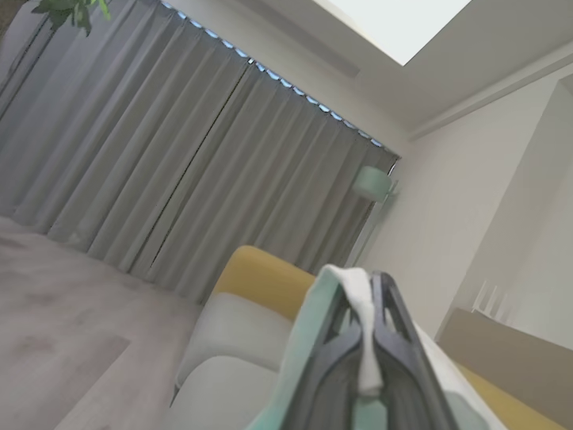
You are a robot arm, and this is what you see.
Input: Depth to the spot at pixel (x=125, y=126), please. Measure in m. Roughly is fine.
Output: around 3.4 meters
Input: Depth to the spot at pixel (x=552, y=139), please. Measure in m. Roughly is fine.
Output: around 1.7 meters
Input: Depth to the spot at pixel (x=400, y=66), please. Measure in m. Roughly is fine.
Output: around 2.8 meters
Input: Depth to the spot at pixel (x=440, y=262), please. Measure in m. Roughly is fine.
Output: around 1.9 meters
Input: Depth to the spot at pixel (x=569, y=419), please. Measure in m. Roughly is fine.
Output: around 0.9 meters
